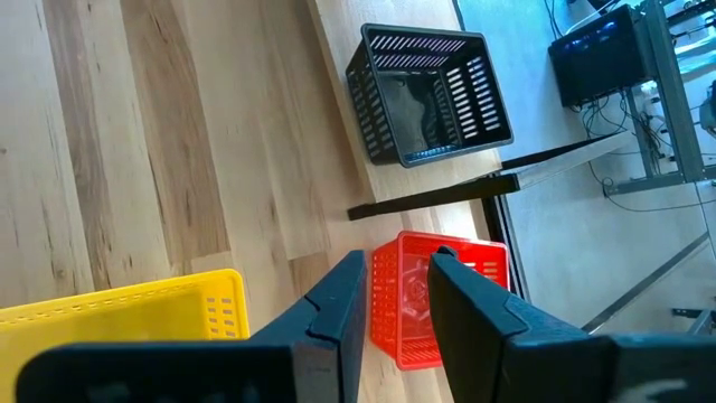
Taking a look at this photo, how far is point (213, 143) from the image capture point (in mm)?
288

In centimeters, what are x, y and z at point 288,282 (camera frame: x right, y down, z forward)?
(-6.4, 6.8, 30.7)

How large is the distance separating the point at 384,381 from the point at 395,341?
6.8cm

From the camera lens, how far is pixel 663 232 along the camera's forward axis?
125.06 inches

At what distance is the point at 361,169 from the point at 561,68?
107.15 inches

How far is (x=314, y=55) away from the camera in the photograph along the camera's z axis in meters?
0.362

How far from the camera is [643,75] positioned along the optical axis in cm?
212.3

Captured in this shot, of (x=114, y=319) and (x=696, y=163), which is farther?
(x=696, y=163)

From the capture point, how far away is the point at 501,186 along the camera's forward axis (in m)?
0.212

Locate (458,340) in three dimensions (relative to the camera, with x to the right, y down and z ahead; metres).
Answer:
(0.021, 0.031, 0.080)

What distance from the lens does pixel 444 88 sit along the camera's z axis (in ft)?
1.293

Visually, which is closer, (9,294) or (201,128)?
(9,294)

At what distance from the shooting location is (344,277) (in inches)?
3.30

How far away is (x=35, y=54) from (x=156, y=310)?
0.600 ft

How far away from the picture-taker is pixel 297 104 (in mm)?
340

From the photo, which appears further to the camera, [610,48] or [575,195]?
[575,195]

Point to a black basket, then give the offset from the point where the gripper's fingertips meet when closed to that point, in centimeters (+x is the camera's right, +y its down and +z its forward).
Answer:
[431,95], offset (6.2, -13.4, 28.4)

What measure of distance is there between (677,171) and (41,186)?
341.7 centimetres
